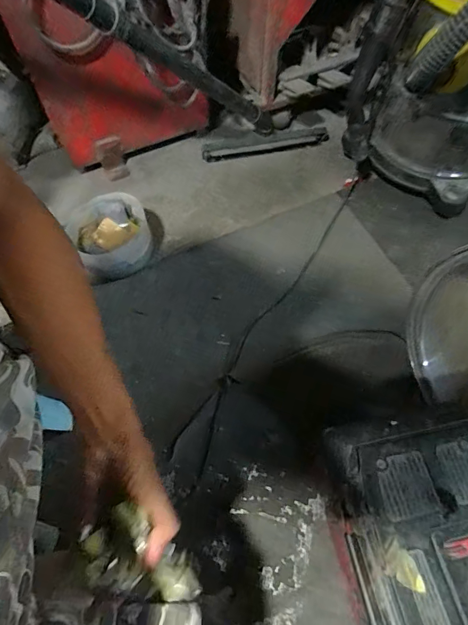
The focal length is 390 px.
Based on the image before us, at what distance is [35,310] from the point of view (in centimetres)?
33.7

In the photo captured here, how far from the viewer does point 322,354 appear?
69.3 centimetres

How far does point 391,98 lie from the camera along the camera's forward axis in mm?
759

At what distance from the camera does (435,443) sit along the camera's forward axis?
42.5 cm

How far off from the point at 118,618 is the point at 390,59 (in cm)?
99.4

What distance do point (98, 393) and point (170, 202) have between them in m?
0.601

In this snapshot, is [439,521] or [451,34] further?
[451,34]

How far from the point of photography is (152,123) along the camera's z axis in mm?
840

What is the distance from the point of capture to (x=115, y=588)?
33.9cm

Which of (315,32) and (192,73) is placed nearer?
(192,73)

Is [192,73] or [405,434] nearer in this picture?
[405,434]

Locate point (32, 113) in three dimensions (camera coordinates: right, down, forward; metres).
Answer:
(-0.480, -0.474, 0.927)

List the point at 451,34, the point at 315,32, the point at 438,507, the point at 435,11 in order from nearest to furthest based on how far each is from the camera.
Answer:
the point at 438,507 → the point at 451,34 → the point at 435,11 → the point at 315,32

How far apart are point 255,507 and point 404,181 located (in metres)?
0.707

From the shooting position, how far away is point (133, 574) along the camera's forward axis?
34.7 centimetres

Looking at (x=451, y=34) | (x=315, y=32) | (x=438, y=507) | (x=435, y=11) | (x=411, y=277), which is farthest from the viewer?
(x=315, y=32)

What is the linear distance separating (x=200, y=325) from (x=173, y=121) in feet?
1.567

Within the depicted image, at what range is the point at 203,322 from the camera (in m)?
0.723

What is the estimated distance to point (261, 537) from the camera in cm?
56.5

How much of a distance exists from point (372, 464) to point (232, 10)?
0.955m

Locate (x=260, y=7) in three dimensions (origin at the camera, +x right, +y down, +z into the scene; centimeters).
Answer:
(5.6, -63.6, 81.0)

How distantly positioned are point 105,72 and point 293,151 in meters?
0.441

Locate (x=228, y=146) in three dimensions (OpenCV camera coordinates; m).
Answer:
(-0.013, -0.393, 0.919)
